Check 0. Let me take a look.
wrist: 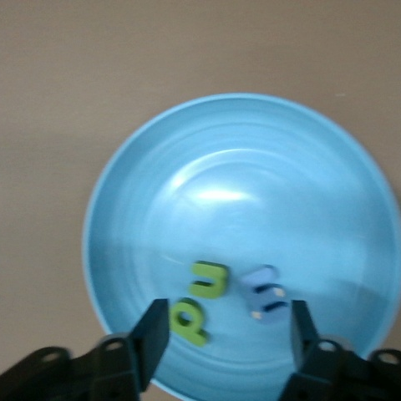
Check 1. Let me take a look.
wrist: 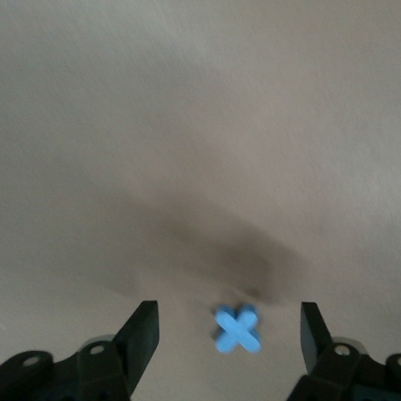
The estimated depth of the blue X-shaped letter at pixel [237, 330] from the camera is 18 cm.
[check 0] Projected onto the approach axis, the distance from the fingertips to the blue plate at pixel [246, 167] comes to 6 cm.
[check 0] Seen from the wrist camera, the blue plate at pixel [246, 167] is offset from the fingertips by 1 cm to the right.
